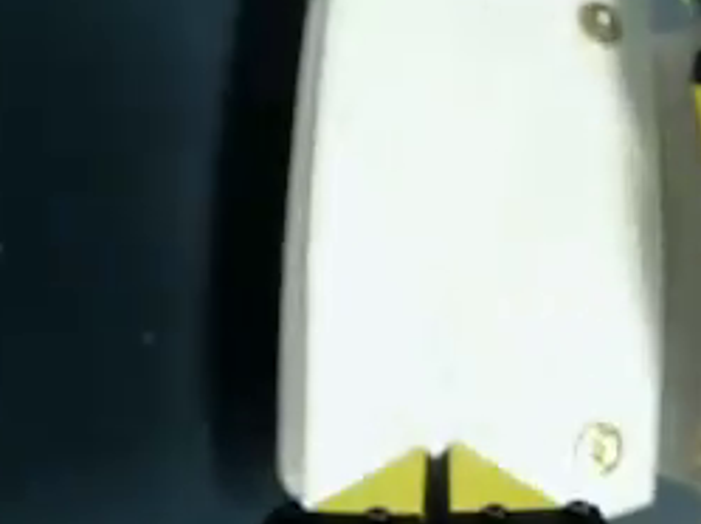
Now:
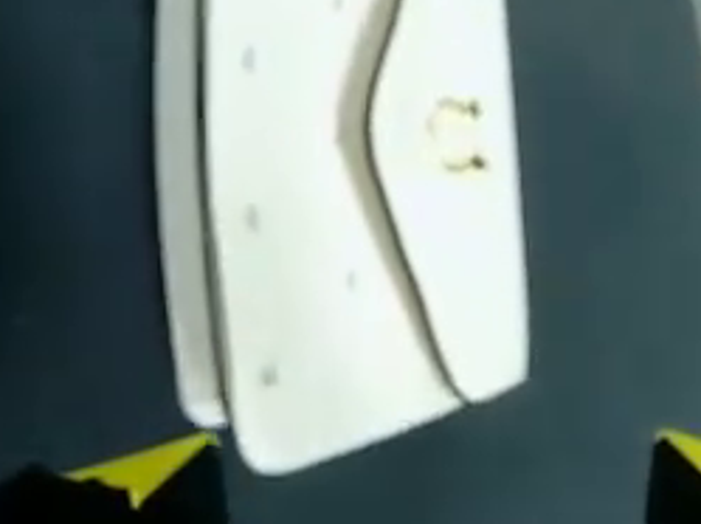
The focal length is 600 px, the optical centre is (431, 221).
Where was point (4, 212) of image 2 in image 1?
[120, 239]
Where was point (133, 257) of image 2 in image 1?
[251, 299]
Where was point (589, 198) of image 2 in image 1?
hidden
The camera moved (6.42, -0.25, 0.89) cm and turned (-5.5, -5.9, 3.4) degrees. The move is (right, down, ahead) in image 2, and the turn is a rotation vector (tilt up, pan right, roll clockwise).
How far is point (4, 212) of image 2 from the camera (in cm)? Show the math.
Match in image 1: (120, 239)
Lens distortion: too large to triangulate
Depth by eye ~ 15.9 cm
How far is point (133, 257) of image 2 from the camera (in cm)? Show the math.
Match in image 1: (251, 299)
Lens distortion: too large to triangulate
Depth by eye ~ 18.8 cm
